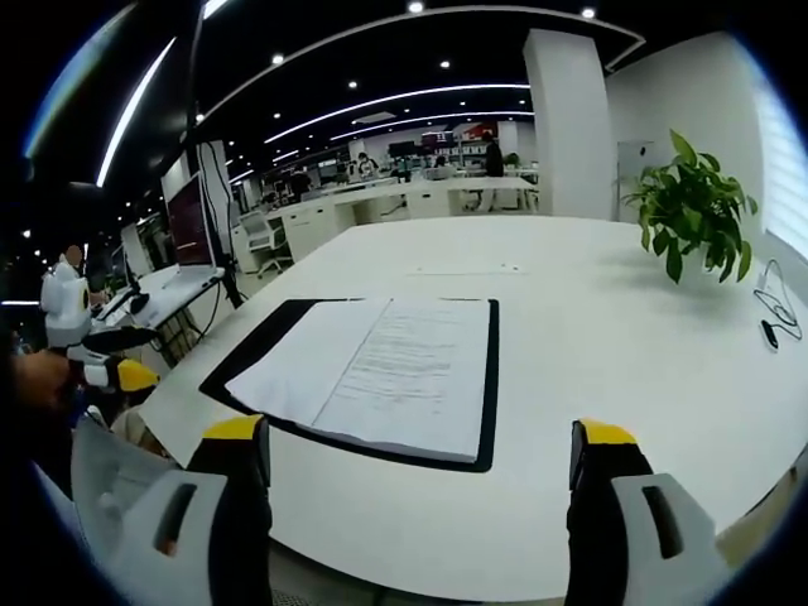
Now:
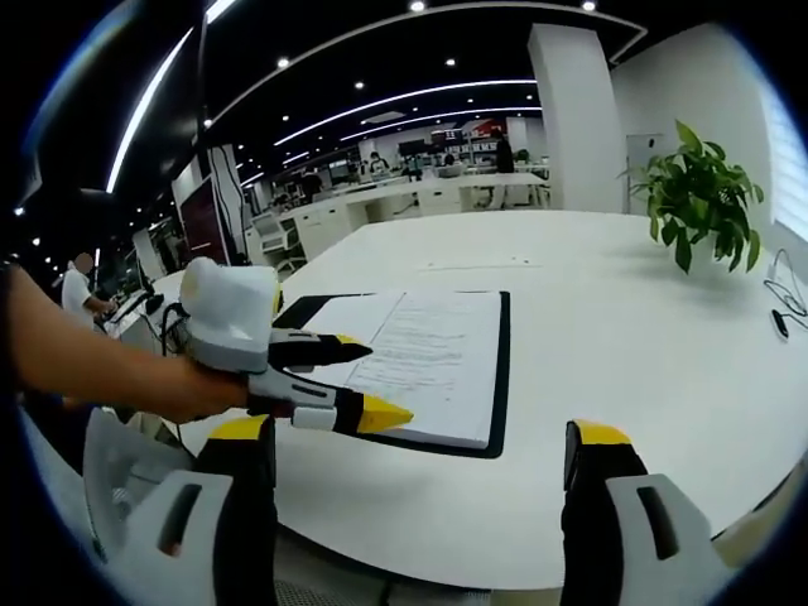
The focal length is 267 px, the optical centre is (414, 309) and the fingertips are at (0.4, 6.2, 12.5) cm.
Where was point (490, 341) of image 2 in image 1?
[479, 351]
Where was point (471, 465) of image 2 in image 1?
[461, 479]
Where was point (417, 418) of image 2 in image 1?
[404, 431]
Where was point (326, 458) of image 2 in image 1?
[313, 470]
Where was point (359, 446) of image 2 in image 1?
[346, 458]
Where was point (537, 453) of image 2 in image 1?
[528, 467]
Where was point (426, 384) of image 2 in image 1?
[413, 396]
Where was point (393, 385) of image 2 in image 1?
[380, 396]
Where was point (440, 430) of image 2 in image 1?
[428, 444]
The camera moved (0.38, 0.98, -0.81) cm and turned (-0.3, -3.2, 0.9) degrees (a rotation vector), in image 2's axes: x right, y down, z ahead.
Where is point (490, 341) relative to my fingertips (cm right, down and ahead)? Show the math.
Match in image 1: (479, 351)
Lens distortion: small
With the camera's turn undone = (479, 351) rotated by (0.3, 3.2, -0.9) degrees = (496, 349)
Shift in y = 349 - 341 = 8 px, too small to triangulate
Depth: about 34.9 cm
Right of the camera: about 10.3 cm
Down from the camera: about 4.3 cm
From the fingertips = (right, down, depth) - fingertips = (10.3, 4.3, 34.9) - (0.4, 6.2, 12.5) = (9.9, -1.9, 22.4) cm
Between the fingers? no
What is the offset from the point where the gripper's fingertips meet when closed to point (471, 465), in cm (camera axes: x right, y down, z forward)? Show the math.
Match in image 1: (461, 479)
Lens distortion: too large to triangulate
Depth: about 21.6 cm
Right of the camera: about 5.4 cm
Down from the camera: about 14.6 cm
From the fingertips = (right, down, depth) - fingertips = (5.4, 14.6, 21.6) - (0.4, 6.2, 12.5) = (5.0, 8.4, 9.1) cm
Between the fingers? no
